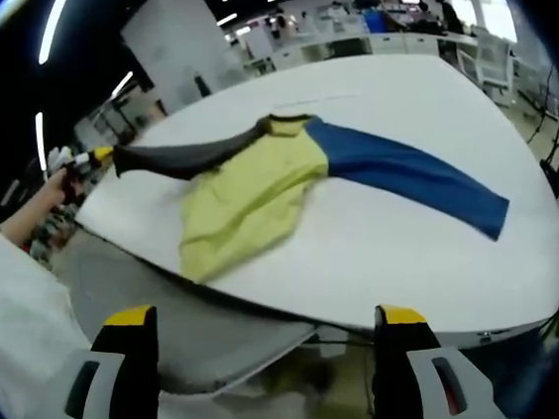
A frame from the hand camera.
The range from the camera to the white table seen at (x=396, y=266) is 21.0 cm.
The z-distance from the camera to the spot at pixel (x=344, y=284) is 22.2 cm.
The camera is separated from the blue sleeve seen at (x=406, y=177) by 27.7 cm.
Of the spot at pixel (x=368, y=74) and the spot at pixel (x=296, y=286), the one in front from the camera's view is the spot at pixel (x=296, y=286).
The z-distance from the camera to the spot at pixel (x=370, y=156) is 32.2 cm.
